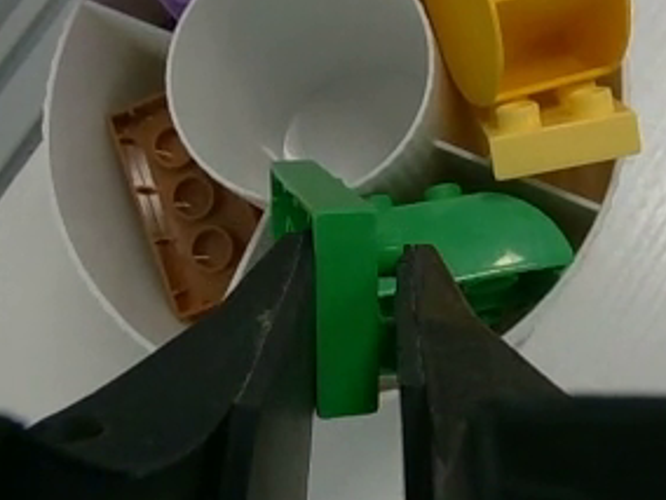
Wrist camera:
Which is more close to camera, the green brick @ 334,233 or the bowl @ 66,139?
The green brick
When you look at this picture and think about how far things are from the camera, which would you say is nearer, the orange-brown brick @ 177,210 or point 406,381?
Point 406,381
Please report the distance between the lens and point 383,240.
About 14.1 cm
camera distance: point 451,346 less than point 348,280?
Yes
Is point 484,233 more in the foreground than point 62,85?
Yes
